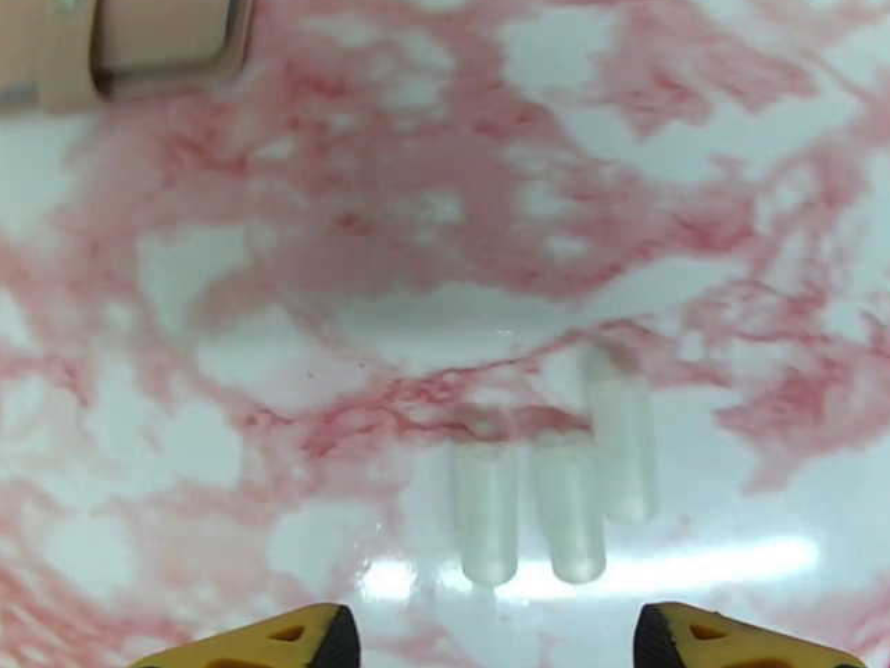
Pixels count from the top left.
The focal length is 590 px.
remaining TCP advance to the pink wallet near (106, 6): 8.2 cm
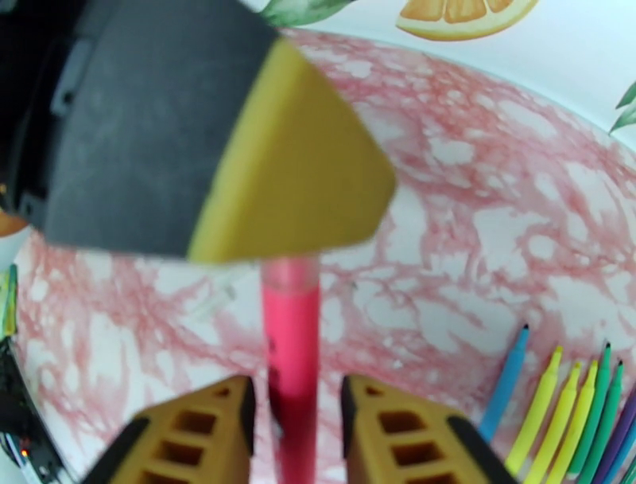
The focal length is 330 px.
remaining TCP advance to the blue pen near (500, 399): 4.7 cm
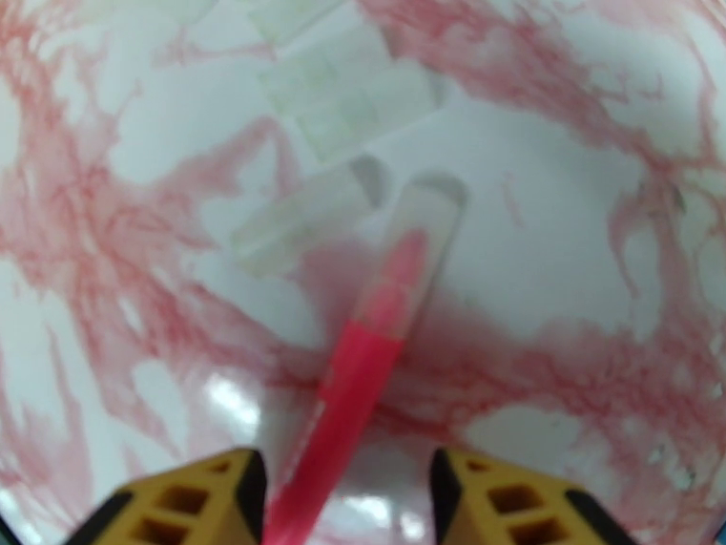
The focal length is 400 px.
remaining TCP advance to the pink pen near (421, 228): 4.0 cm
